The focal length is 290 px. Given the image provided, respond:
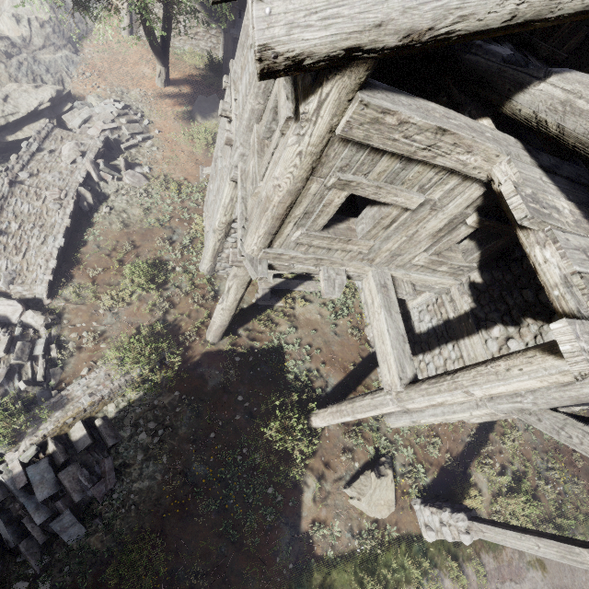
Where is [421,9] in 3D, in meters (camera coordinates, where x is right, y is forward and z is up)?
(0.92, 2.13, 2.06)

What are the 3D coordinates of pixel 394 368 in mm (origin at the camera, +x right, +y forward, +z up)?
(1664, 4906, -1234)

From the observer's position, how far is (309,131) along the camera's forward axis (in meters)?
3.04

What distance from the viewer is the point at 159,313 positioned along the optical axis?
841cm

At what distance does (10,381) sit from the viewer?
22.2ft

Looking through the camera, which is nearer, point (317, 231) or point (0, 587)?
point (317, 231)

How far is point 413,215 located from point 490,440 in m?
8.10

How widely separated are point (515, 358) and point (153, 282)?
350 inches

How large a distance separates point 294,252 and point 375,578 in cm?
716

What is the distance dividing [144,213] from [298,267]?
7601mm

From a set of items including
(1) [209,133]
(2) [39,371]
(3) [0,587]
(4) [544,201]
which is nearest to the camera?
(4) [544,201]

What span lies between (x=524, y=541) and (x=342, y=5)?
324 inches

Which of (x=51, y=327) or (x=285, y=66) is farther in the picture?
(x=51, y=327)

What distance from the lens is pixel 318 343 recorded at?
8.95 metres

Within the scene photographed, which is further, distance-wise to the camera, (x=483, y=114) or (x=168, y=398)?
(x=168, y=398)

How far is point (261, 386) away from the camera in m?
7.90

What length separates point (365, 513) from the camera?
7.03m

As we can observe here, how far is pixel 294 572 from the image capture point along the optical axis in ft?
20.2

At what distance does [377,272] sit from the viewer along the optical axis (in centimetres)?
569

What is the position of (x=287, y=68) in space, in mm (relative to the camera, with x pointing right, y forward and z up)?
(-56, 2406, 1846)

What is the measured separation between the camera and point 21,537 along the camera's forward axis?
574cm

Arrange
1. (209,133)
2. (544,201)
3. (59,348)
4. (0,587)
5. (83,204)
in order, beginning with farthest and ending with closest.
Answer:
(209,133)
(83,204)
(59,348)
(0,587)
(544,201)

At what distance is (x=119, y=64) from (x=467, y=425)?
21.5m
